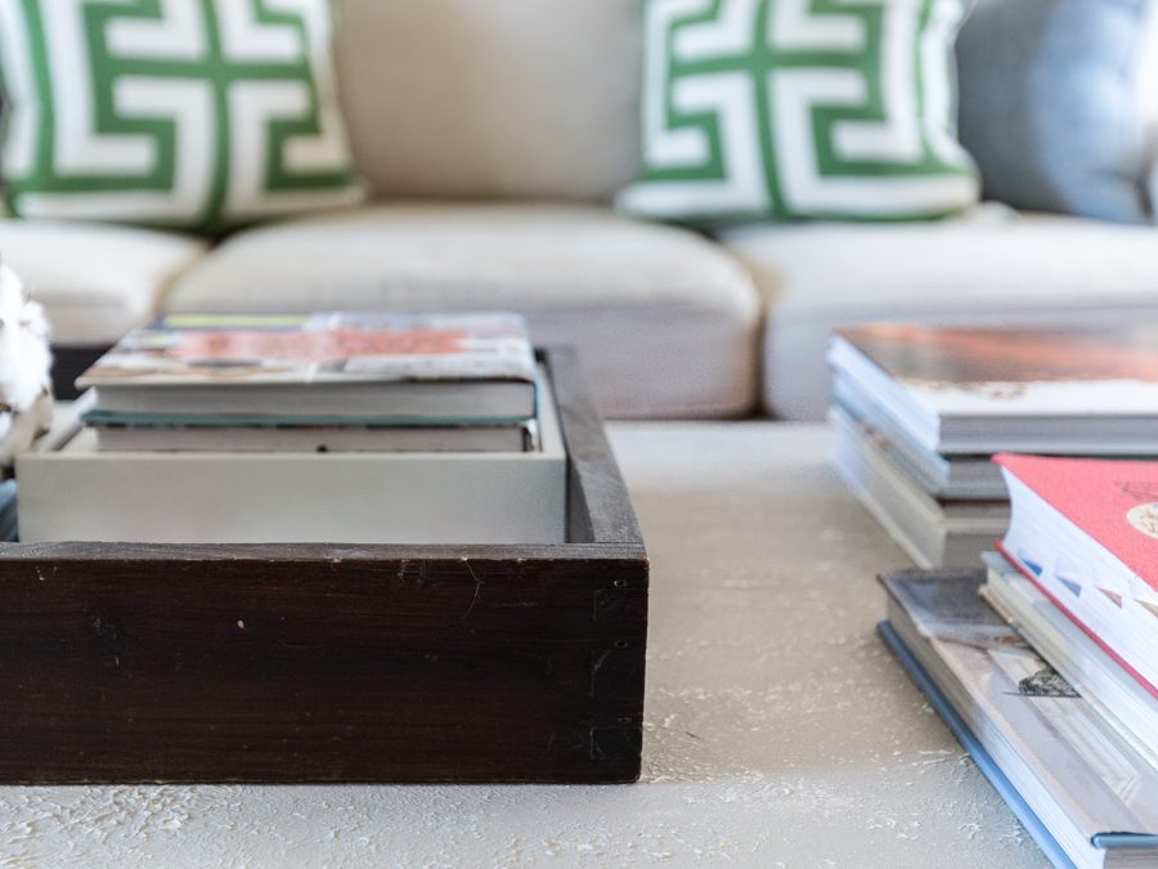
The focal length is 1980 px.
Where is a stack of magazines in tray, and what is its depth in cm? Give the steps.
Pixel: (317, 383)
Opposite edges: (81, 386), (533, 379)
Size in pixels = √((533 - 81)² + (386 - 379)²) = 452 px
Physical size ≈ 27.4 cm
Depth = focal length × physical size / size in pixels = 1980 × 27.4 / 452 = 120.0 cm
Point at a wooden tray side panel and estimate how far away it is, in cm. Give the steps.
Pixel: (589, 461)
Opposite edges: (559, 348), (610, 541)
Size in pixels = √((610 - 559)² + (541 - 348)²) = 200 px
Physical size ≈ 11.5 cm
Depth = focal length × physical size / size in pixels = 1980 × 11.5 / 200 = 113.8 cm
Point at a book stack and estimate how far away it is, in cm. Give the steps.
Pixel: (309, 437)
Opposite edges: (19, 456), (556, 421)
Size in pixels = √((556 - 19)² + (456 - 421)²) = 538 px
Physical size ≈ 32.4 cm
Depth = focal length × physical size / size in pixels = 1980 × 32.4 / 538 = 119.2 cm
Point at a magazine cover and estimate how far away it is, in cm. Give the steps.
Pixel: (321, 352)
Opposite edges: (77, 383), (529, 344)
Size in pixels = √((529 - 77)² + (383 - 344)²) = 454 px
Physical size ≈ 28.9 cm
Depth = focal length × physical size / size in pixels = 1980 × 28.9 / 454 = 126.0 cm
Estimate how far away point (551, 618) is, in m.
0.99
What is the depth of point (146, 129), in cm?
225.4
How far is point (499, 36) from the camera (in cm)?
252.7
